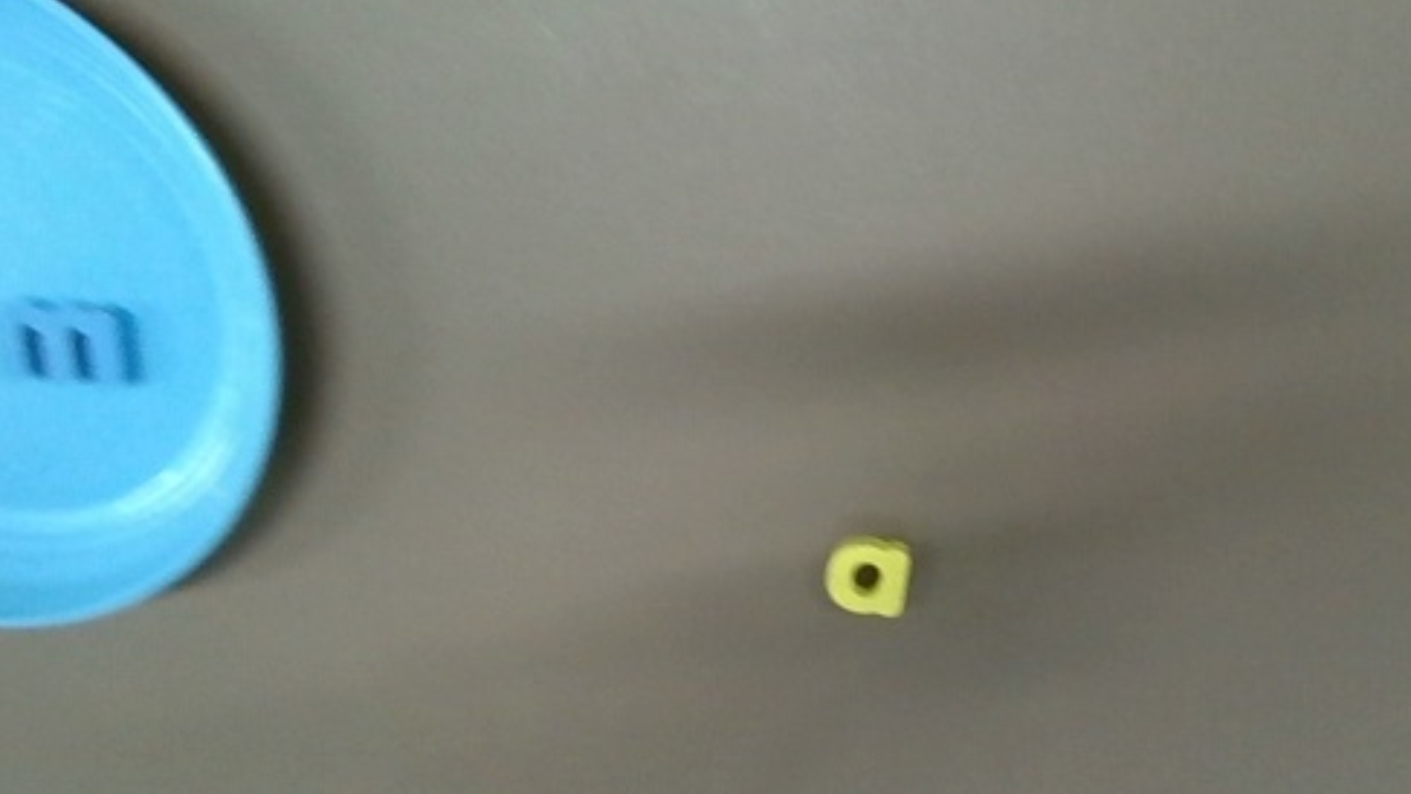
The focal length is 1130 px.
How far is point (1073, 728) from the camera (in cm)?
38.6
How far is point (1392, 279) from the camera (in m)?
0.335
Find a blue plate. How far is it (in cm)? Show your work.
Location: (108, 366)
Endpoints: (105, 39), (105, 612)
Apparent size = 612 - 39 = 573 px
Actual size: about 16.8 cm
Distance from the camera = focal length * actual size / apparent size = 1130 * 16.8 / 573 = 33.1 cm
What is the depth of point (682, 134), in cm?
32.2
